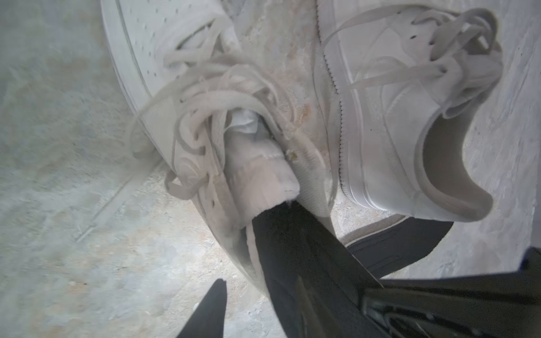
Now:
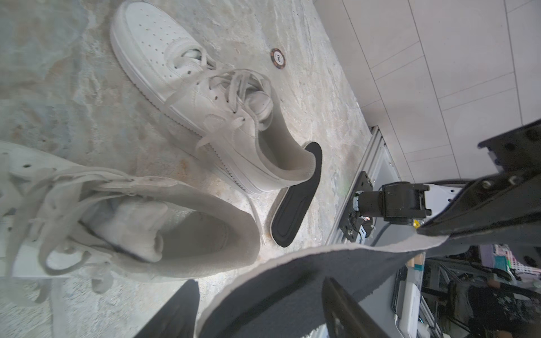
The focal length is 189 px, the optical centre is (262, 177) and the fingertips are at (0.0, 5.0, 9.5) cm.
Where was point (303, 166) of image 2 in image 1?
[468, 199]
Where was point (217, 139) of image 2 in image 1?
[364, 97]
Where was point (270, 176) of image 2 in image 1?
[407, 181]
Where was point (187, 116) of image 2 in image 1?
[349, 56]
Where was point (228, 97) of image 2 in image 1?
[437, 38]
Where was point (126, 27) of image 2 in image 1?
out of view
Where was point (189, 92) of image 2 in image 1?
[380, 20]
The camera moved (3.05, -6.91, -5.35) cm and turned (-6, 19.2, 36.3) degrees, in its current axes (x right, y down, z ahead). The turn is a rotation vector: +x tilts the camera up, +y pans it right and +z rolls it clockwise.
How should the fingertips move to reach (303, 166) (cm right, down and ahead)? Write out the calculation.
Match in image 1: (468, 199)
Lens distortion: small
With the camera's turn undone = (468, 199) rotated by (6, -19.2, -36.3) degrees = (344, 95)
Parallax in y = 95 - 166 = -71 px
Pixels from centre = 95 - 177 = -82 px
Depth = (focal length * move down - pixels from centre * move ahead) / parallax = (189 * (-6.91) - (-82) * (-5.35)) / (-71) = (-1305.99 - 438.7) / (-71) = -1744.69 / (-71) = 24.6 cm
Right of the camera = (x - centre x) * depth / focal length = (303 - 262) * 24.6 / 189 = 5.3 cm
Down from the camera = (y - centre y) * depth / focal length = (166 - 177) * 24.6 / 189 = -1.4 cm
Offset = (right, down, depth) - fingertips = (5.3, -1.4, 24.6) - (0.0, 5.0, 9.5) = (5.3, -6.4, 15.1) cm
Between the fingers? no
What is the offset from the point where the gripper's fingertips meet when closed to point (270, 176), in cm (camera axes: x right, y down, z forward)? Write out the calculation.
Match in image 1: (407, 181)
Lens distortion: small
With the camera's turn undone = (407, 181) rotated by (6, -19.2, -36.3) degrees = (303, 106)
Parallax in y = 106 - 176 = -70 px
Pixels from centre = 106 - 177 = -71 px
Depth = (focal length * move down - pixels from centre * move ahead) / parallax = (189 * (-6.91) - (-71) * (-5.35)) / (-70) = (-1305.99 - 379.85) / (-70) = -1685.84 / (-70) = 24.1 cm
Right of the camera = (x - centre x) * depth / focal length = (270 - 262) * 24.1 / 189 = 1.0 cm
Down from the camera = (y - centre y) * depth / focal length = (176 - 177) * 24.1 / 189 = -0.1 cm
Offset = (right, down, depth) - fingertips = (1.0, -0.1, 24.1) - (0.0, 5.0, 9.5) = (1.0, -5.1, 14.6) cm
Between the fingers? no
